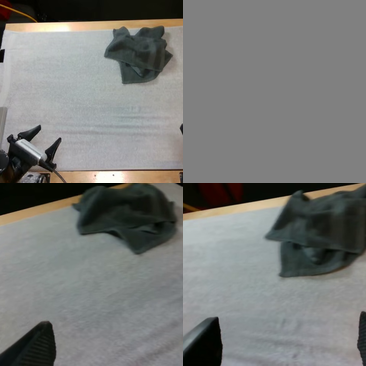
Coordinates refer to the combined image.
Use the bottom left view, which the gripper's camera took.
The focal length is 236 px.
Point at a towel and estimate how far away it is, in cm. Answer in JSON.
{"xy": [128, 216], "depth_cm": 60.5}
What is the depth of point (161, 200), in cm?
65.4
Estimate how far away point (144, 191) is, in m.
0.663
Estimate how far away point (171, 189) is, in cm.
81.0
